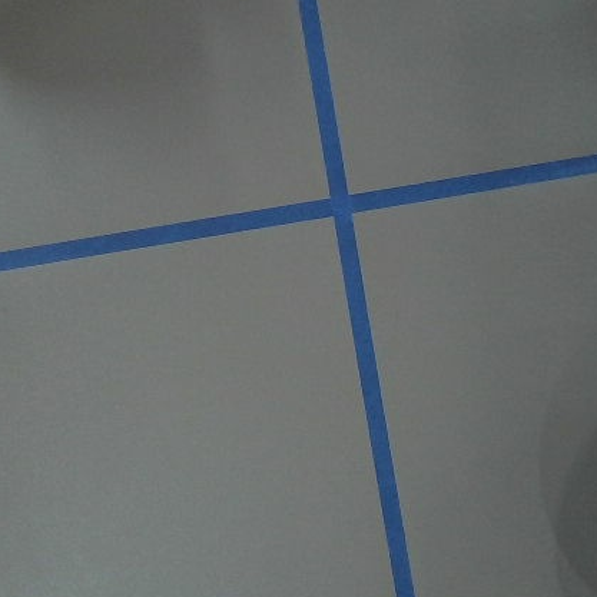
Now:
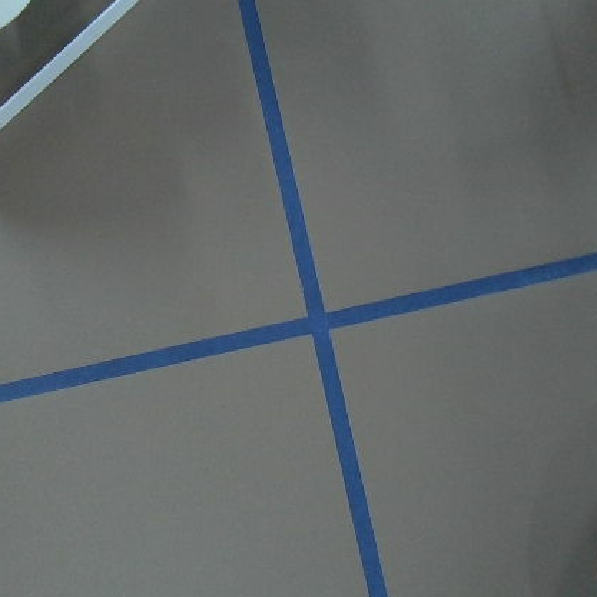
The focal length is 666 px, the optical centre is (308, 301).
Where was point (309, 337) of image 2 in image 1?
[331, 219]
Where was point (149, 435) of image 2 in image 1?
[160, 313]
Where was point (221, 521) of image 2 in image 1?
[231, 403]
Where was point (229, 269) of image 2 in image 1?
[250, 143]
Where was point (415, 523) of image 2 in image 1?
[428, 414]
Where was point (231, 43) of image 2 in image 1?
out of view
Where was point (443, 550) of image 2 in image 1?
[454, 442]
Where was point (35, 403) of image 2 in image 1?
[41, 273]
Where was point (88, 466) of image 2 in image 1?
[95, 340]
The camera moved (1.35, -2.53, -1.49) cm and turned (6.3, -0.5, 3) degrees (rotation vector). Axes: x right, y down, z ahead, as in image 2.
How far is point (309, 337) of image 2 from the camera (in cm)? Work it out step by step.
Match in image 1: (331, 219)
Lens distortion: small
With the camera's turn undone = (331, 219) rotated by (-6.3, 0.5, -3) degrees = (334, 291)
Shift in y = 291 - 337 = -46 px
Pixels from centre = 291 - 301 = -10 px
Depth = (focal length * move down - pixels from centre * move ahead) / shift = (666 * (-2.53) - (-10) * (-1.49)) / (-46) = (-1684.98 - 14.9) / (-46) = -1699.88 / (-46) = 37.0 cm
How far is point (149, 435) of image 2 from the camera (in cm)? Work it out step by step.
Match in image 1: (160, 313)
Lens distortion: small
With the camera's turn undone = (160, 313) rotated by (-6.3, 0.5, -3) degrees = (168, 394)
Shift in y = 394 - 435 = -41 px
Pixels from centre = 394 - 301 = 93 px
Depth = (focal length * move down - pixels from centre * move ahead) / shift = (666 * (-2.53) - 93 * (-1.49)) / (-41) = (-1684.98 - (-138.57)) / (-41) = -1546.41 / (-41) = 37.7 cm
